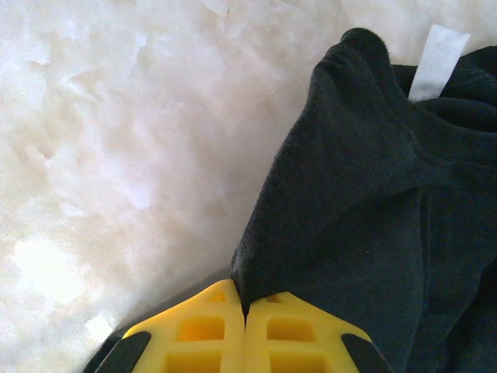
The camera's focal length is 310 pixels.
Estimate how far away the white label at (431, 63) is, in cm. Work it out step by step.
Real span ≈ 2.3 cm
Opposite edges: (420, 60), (452, 71)
Span in the image = √((452 − 420)² + (71 − 60)²) = 34 px
Depth = focal length × real span / span in the image = 310 × 2.3 / 34 = 21.0 cm
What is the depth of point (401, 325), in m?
0.193
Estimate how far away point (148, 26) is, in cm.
17.0
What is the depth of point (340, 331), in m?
0.064
